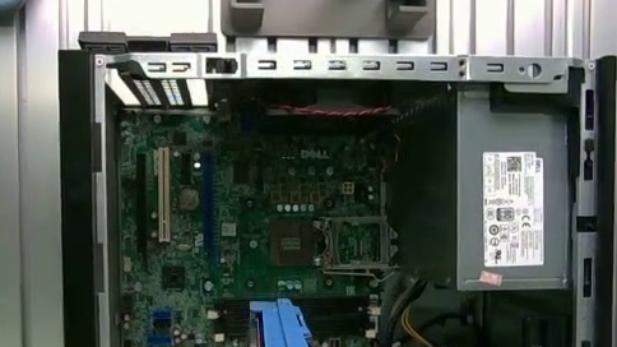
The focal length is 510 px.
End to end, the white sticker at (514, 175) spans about 0.077 m.
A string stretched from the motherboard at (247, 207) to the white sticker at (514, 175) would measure 0.227 m.
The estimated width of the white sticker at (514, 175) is 0.042 m.
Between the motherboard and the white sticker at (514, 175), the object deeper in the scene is the motherboard.
